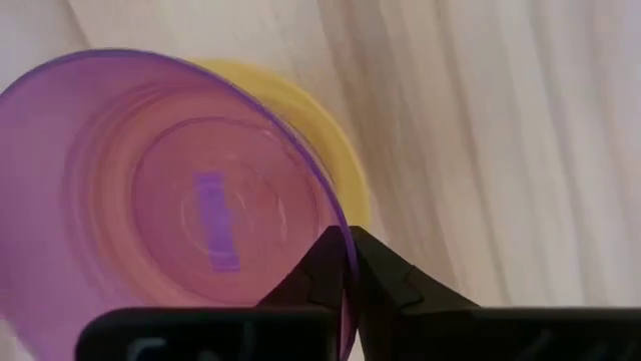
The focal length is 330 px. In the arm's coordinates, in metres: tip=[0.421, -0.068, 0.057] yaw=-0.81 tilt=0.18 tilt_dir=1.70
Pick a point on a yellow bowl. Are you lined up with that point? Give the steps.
Yellow bowl: pixel (336, 140)
Spot straight below the gripper: (355, 191)
Offset right in the image ≈ -0.011 m
Offset up in the image ≈ 0.025 m
Image right, in the arm's axes = (cos(yaw), sin(yaw)) = (cos(-0.81), sin(-0.81)) = (0.689, -0.724)
Image up, in the arm's axes = (-sin(yaw), cos(yaw)) = (0.724, 0.689)
Move = offset right · image right + offset up · image up = -0.011 · (0.689, -0.724) + 0.025 · (0.724, 0.689) = (0.011, 0.025) m
New position = tip + move = (0.421, -0.068) + (0.011, 0.025) = (0.432, -0.043) m
Distance to move = √(0.011² + 0.025²) = 0.027 m
Lined up (within 0.02 m)? 0.027 ≥ 0.02, so no
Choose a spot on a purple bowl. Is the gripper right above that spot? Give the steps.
Purple bowl: pixel (200, 201)
Spot straight below the gripper: (355, 191)
Offset right in the image ≈ -0.067 m
Offset up in the image ≈ 0.002 m
Image right, in the arm's axes = (cos(yaw), sin(yaw)) = (cos(-0.81), sin(-0.81)) = (0.689, -0.724)
Image up, in the arm's axes = (-sin(yaw), cos(yaw)) = (0.724, 0.689)
Move = offset right · image right + offset up · image up = -0.067 · (0.689, -0.724) + 0.002 · (0.724, 0.689) = (-0.045, 0.050) m
New position = tip + move = (0.421, -0.068) + (-0.045, 0.050) = (0.376, -0.018) m
Distance to move = √((-0.045)² + 0.050²) = 0.067 m
Lined up (within 0.02 m)? 0.067 ≥ 0.02, so no
